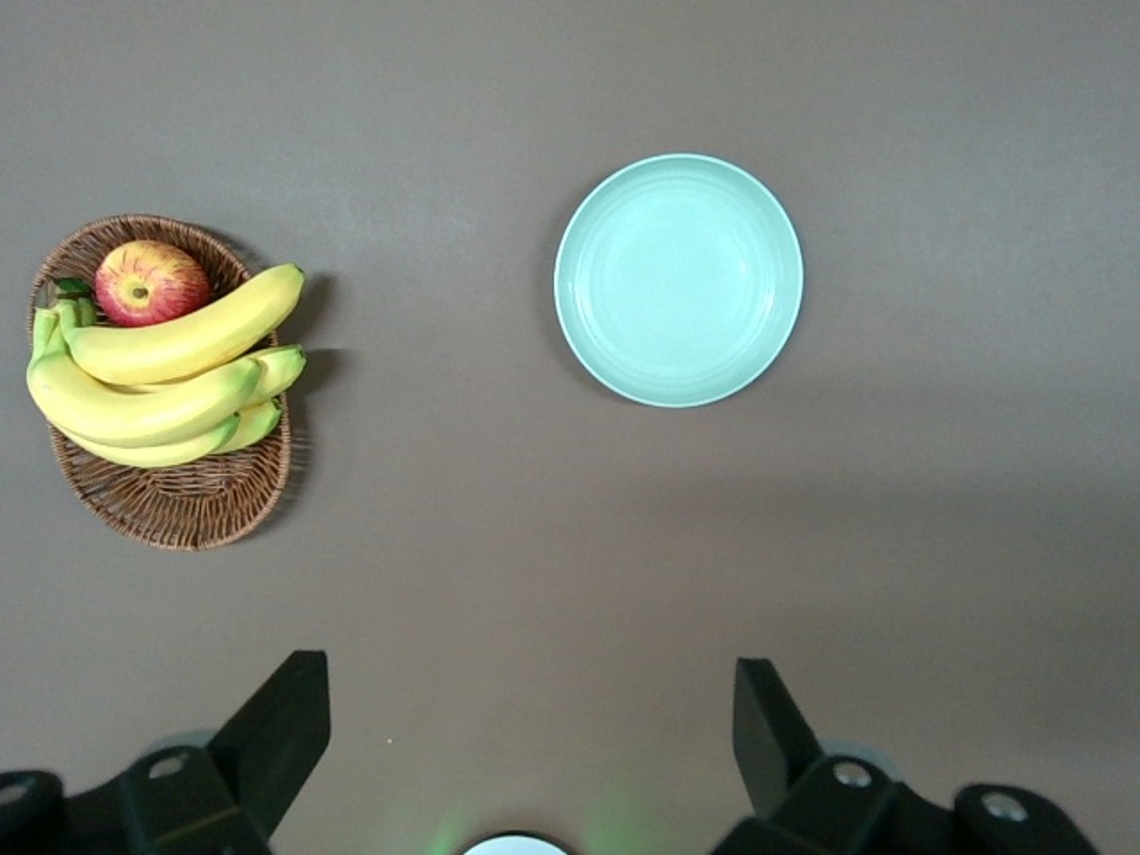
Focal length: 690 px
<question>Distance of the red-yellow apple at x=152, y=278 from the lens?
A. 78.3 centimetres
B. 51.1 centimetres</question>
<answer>B. 51.1 centimetres</answer>
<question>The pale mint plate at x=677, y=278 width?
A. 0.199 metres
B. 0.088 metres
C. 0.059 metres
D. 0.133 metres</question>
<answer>A. 0.199 metres</answer>
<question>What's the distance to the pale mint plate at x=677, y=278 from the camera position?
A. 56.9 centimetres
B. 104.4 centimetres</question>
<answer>A. 56.9 centimetres</answer>
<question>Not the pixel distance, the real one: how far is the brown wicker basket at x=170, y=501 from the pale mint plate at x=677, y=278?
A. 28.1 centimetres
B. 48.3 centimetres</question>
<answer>B. 48.3 centimetres</answer>
